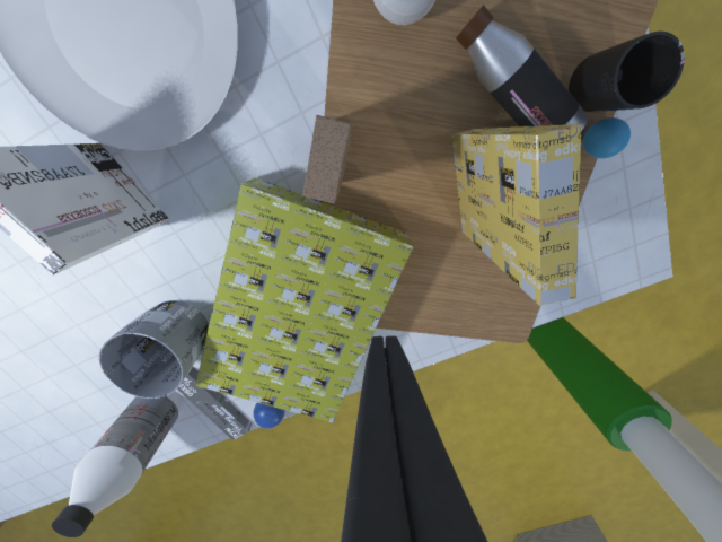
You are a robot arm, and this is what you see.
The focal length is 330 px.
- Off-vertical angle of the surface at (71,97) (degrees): 63 degrees
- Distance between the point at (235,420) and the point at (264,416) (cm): 6.8 centimetres
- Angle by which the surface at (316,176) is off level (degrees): 0 degrees
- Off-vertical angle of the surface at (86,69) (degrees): 90 degrees
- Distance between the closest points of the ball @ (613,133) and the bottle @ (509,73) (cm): 1.8 centimetres
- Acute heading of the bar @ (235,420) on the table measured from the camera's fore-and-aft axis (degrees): 32 degrees
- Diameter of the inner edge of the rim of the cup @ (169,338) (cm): 8.4 centimetres
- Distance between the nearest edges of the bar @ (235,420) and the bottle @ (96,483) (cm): 2.0 centimetres
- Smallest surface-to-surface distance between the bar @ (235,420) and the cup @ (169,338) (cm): 2.5 centimetres
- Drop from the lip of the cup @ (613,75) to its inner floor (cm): 6.1 centimetres
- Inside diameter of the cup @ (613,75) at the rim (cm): 4.8 centimetres
